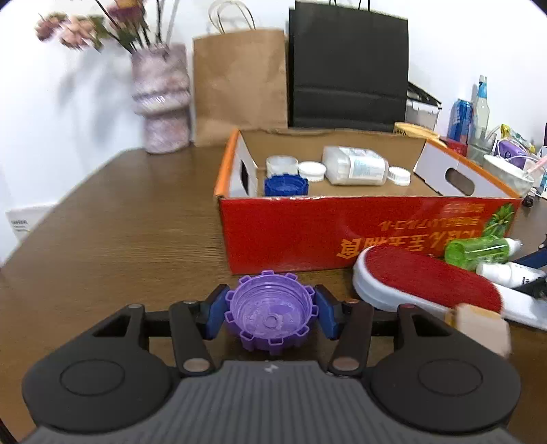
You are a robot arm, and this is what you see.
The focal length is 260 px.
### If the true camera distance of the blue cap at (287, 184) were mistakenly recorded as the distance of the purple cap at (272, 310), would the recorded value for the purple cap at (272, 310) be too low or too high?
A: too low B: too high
B

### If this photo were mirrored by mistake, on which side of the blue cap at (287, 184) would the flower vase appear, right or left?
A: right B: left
A

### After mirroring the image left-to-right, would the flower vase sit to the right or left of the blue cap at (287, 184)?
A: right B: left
A

